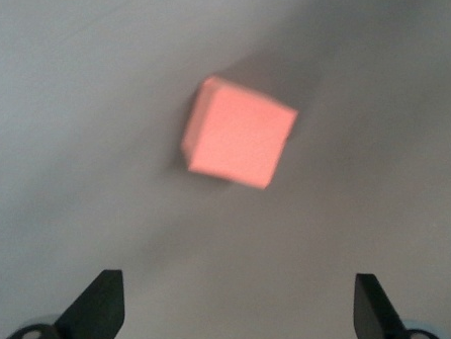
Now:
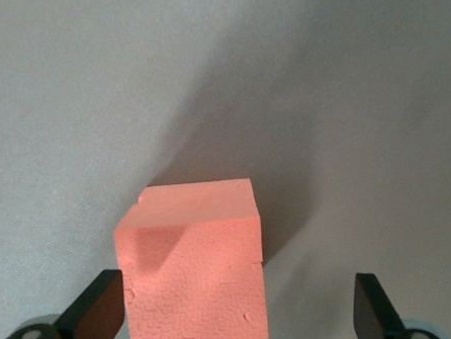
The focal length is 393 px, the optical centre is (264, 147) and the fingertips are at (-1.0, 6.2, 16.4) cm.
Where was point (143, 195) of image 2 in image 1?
[210, 79]
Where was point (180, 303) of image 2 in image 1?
[232, 144]
